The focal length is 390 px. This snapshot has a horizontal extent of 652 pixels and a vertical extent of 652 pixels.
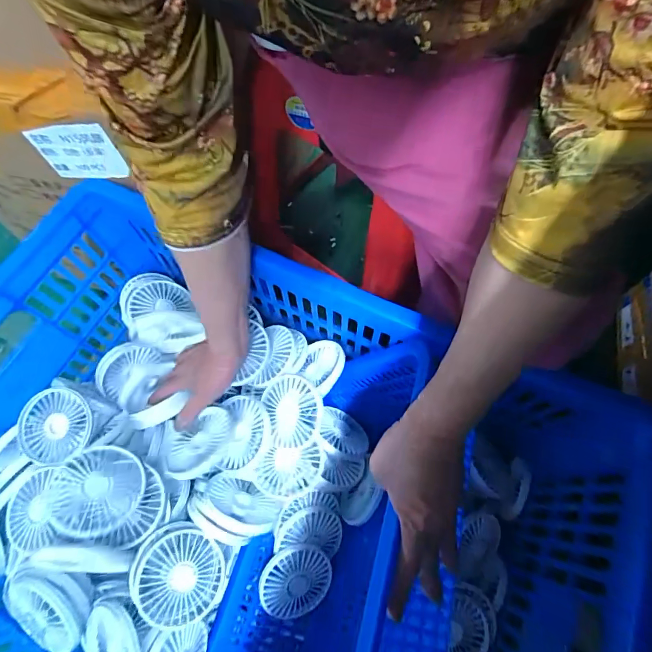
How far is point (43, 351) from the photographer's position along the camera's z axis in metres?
0.49

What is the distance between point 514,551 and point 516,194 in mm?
452

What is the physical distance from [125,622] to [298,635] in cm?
20.0

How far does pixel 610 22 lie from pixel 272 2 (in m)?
0.15

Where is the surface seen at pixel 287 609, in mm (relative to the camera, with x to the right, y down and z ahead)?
(-45, 328, 456)

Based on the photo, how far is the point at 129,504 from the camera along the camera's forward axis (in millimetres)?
402

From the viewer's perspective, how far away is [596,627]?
12.45 inches

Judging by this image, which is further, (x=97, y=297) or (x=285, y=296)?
(x=97, y=297)

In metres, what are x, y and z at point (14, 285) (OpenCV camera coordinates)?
(-0.332, -0.043, 0.421)

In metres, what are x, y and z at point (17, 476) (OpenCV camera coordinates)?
(-0.358, 0.175, 0.458)

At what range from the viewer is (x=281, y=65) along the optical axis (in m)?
0.35

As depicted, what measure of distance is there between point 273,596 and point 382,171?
465mm

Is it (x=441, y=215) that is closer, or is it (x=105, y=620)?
(x=441, y=215)

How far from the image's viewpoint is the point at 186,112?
258mm

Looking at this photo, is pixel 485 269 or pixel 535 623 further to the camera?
pixel 535 623

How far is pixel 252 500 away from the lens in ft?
1.47

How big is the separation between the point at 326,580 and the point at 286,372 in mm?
254

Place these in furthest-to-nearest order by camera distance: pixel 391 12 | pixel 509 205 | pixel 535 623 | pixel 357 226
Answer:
pixel 357 226 > pixel 535 623 > pixel 509 205 > pixel 391 12

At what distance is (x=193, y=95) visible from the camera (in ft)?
0.83

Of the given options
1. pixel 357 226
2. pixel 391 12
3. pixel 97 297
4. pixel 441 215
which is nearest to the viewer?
pixel 391 12

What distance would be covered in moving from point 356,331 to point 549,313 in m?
0.23

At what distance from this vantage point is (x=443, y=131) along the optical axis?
0.955 ft

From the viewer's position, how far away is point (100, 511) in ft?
1.27
